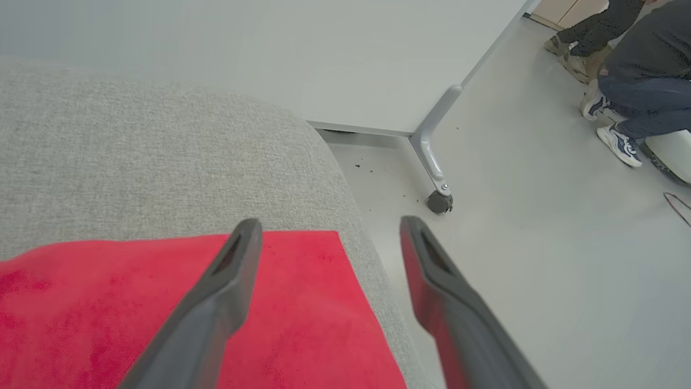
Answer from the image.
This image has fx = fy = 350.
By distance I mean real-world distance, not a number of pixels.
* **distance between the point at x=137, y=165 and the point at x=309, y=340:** 5.9 inches.
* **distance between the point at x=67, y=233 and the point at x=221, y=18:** 19.4 inches.
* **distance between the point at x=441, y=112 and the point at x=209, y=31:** 23.0 inches.
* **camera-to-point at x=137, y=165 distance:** 8.3 inches.
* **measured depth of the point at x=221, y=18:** 21.6 inches.
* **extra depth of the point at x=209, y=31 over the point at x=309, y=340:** 15.5 inches.
